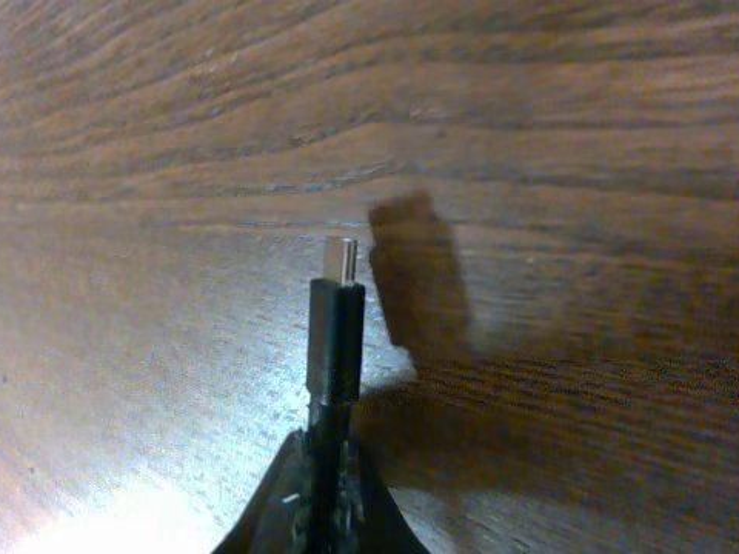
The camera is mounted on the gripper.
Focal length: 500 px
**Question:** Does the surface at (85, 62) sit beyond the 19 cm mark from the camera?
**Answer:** No

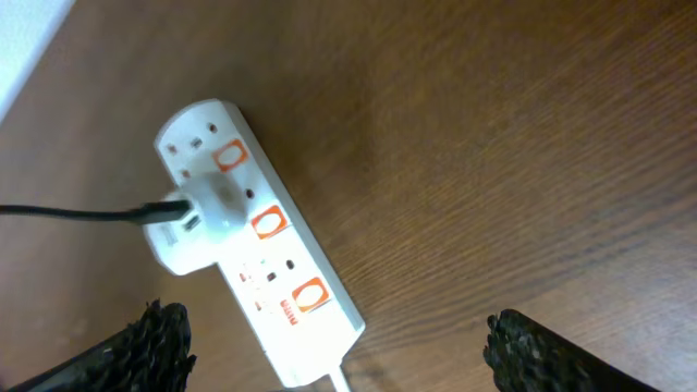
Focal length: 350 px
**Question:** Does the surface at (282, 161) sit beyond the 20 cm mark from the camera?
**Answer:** Yes

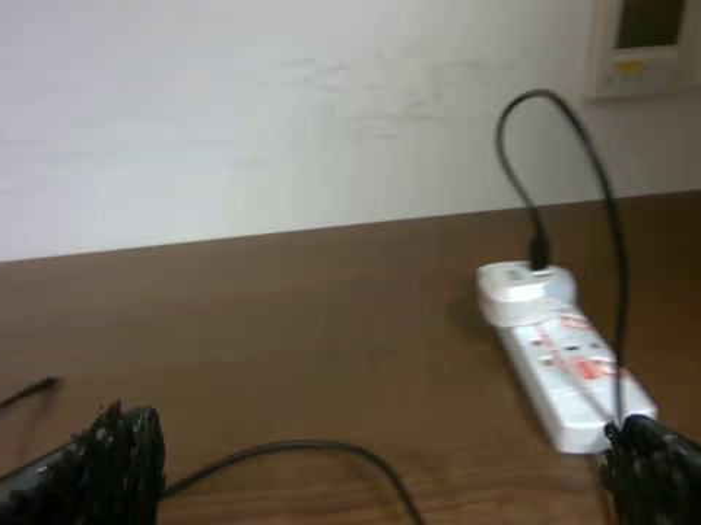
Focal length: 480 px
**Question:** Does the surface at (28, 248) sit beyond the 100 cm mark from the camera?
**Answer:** No

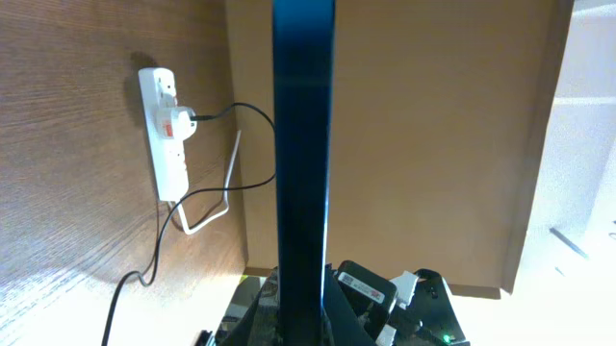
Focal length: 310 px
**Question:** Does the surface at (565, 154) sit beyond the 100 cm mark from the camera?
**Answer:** Yes

